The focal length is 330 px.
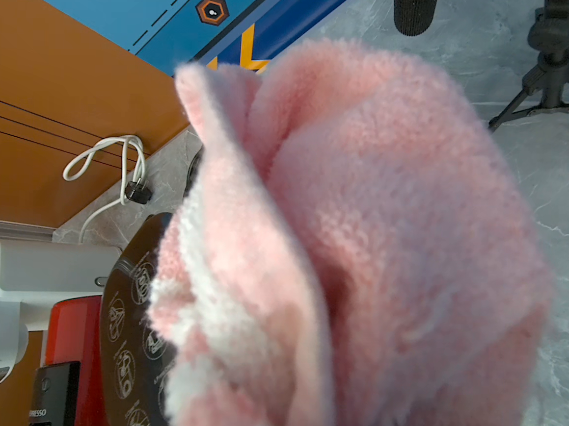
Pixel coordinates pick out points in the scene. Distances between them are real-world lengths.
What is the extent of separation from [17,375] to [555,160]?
1.033 m

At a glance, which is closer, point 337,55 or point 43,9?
point 337,55

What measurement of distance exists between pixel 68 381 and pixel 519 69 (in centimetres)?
52.1

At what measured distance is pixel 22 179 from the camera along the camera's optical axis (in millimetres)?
713

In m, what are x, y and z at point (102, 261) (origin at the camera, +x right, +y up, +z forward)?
(-0.331, -0.078, 0.638)

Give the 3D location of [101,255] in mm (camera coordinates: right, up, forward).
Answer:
(-336, -69, 646)

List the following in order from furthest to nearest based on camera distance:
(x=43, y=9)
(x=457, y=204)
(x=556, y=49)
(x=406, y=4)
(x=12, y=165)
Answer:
(x=12, y=165), (x=43, y=9), (x=406, y=4), (x=556, y=49), (x=457, y=204)

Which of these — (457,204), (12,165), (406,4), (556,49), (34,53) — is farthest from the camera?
(12,165)

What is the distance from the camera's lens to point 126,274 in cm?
22.6

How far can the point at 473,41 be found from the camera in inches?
13.59

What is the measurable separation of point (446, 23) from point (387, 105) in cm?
39.8

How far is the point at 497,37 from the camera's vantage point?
0.330 m

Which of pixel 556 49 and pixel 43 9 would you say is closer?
pixel 556 49

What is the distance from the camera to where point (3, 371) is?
0.493 meters

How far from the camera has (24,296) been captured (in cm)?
52.4

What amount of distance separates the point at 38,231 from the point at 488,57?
1030 mm

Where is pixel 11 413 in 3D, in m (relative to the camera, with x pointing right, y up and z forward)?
(-0.560, -0.382, 0.761)

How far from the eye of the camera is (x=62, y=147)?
655mm

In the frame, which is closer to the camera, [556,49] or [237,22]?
[556,49]

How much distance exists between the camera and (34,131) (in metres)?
0.604

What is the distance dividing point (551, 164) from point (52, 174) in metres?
0.846

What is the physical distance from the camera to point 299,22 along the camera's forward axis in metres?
0.506

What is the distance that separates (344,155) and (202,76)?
3.5cm
